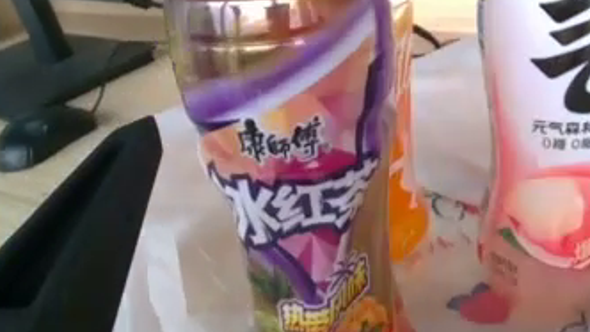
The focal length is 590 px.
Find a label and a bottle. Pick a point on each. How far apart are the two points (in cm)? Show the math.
Label: pixel (297, 157), depth ~ 15.5 cm
Bottle: pixel (278, 4), depth ~ 13.8 cm
Gap in the image plane ~ 3.6 cm
Depth gap = 15.5 - 13.8 = 1.7 cm
Straight-line distance = sqrt(gap in the image plane**2 + depth gap**2) = sqrt(3.6**2 + 1.7**2) = 4.0 cm
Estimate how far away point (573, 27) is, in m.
0.20
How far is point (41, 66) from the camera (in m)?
0.66
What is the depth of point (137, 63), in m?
0.65
